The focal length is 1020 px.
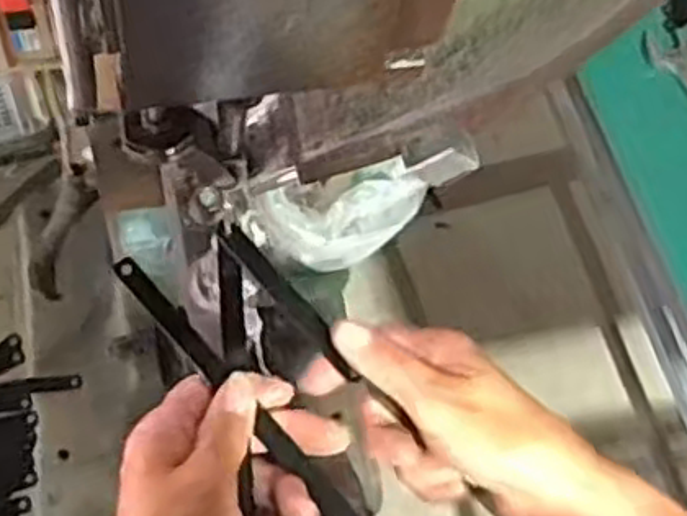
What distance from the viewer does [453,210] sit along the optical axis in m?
1.777

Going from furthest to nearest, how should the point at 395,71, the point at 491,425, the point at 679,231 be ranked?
the point at 679,231 → the point at 491,425 → the point at 395,71

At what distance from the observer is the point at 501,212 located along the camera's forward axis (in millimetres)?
1767

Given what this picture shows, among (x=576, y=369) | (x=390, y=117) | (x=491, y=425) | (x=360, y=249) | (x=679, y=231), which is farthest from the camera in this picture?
(x=576, y=369)

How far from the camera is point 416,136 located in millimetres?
368

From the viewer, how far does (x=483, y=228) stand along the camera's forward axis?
1.759 m

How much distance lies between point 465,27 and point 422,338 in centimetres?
18.3

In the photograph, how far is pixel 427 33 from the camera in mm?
304

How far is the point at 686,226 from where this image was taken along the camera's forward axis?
791mm

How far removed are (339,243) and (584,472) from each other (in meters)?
0.229

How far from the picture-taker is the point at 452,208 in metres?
1.779

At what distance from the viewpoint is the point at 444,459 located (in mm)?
467

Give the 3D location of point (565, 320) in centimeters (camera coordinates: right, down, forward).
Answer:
(35.8, 9.9, 170.6)

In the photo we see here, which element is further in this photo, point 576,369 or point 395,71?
point 576,369

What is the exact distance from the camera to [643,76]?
839 mm

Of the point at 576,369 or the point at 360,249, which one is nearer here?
the point at 360,249

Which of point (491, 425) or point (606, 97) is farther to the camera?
point (606, 97)

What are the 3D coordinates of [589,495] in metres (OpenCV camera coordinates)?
(0.101, 0.098, 0.438)

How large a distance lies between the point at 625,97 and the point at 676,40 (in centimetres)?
7.9

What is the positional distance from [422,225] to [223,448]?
4.387 feet

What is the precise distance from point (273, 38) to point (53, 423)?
48.68 inches

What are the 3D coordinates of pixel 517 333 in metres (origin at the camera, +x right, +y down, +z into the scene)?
(0.285, 0.122, 1.722)

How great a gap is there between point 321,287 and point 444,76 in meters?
0.322
